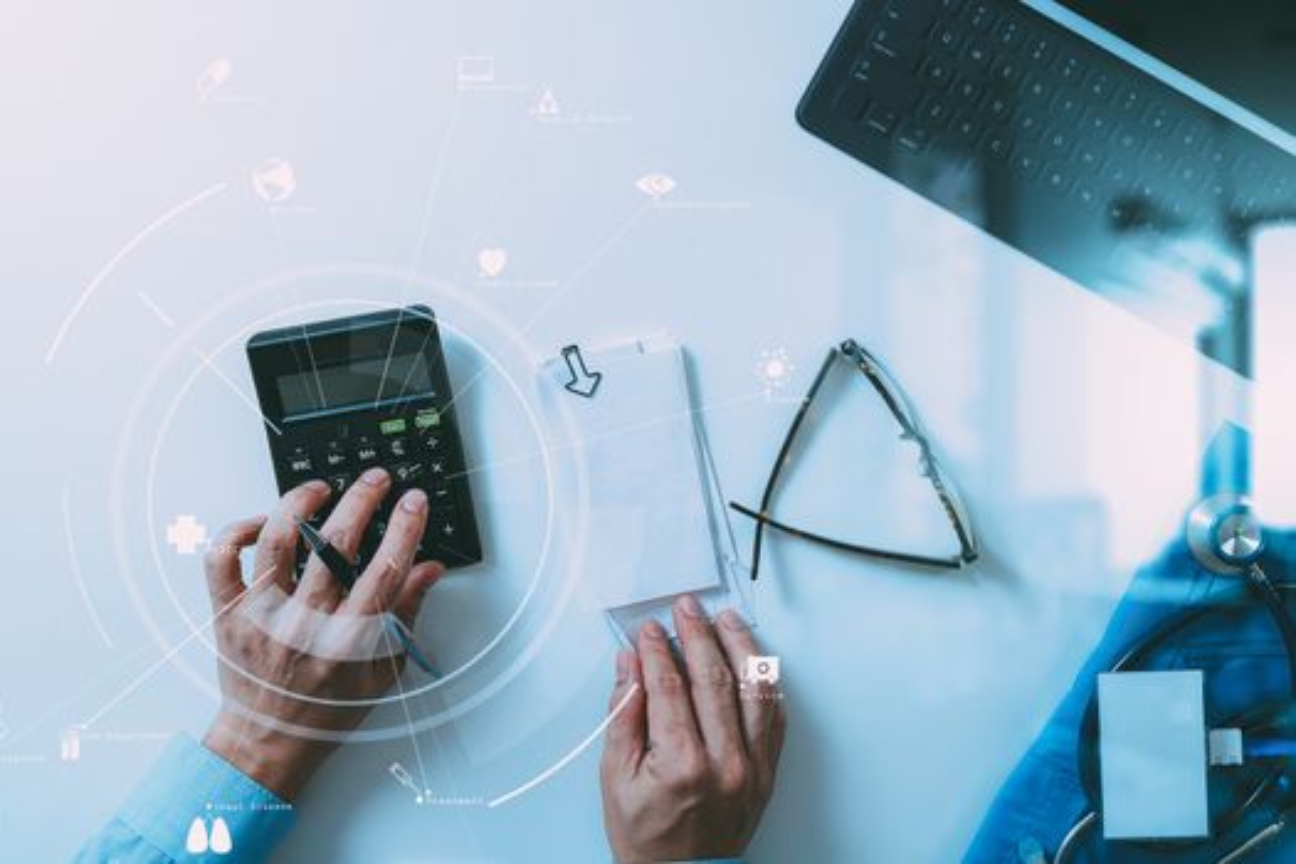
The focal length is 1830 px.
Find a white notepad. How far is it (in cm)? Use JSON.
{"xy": [645, 480], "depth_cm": 101.0}
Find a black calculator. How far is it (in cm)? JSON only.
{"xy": [369, 418], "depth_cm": 99.9}
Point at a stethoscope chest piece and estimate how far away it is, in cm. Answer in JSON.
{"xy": [1225, 534], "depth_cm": 98.8}
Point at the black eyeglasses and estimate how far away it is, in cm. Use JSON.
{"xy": [907, 435], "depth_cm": 100.7}
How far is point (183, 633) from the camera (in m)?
1.015
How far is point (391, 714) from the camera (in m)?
1.014
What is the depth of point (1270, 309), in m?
1.009
